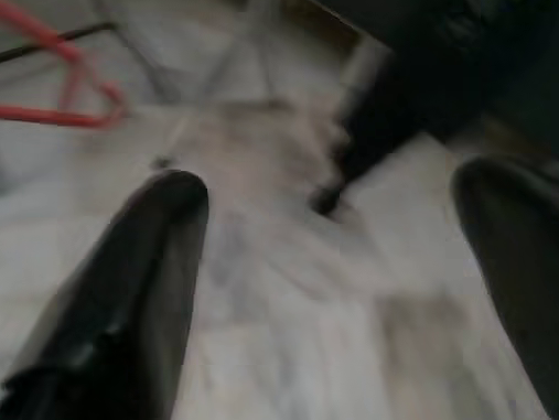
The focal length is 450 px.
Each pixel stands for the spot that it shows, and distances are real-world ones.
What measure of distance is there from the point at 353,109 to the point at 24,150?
0.662 metres

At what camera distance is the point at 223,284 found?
2.855 ft

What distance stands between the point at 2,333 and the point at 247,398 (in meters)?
0.418

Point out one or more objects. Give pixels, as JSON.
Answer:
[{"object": "red hanger", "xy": [29, 112]}]

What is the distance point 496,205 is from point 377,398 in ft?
2.848

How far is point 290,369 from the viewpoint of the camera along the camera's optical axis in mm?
829

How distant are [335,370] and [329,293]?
0.162 metres

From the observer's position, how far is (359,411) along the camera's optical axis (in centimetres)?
83.4

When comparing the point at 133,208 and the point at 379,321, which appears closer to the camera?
the point at 133,208

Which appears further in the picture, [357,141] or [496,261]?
[357,141]

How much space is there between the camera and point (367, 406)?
84.6 cm

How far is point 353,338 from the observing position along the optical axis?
3.002 ft

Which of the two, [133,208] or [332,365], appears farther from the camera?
[332,365]

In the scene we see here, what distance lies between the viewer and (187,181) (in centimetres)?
9.1

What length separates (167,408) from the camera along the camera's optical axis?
7.6 centimetres

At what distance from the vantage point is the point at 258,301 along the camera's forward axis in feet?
2.890

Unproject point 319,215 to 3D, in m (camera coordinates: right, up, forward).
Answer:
(0.097, -0.013, 1.088)

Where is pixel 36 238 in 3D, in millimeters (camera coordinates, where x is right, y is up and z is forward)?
(-439, -52, 790)
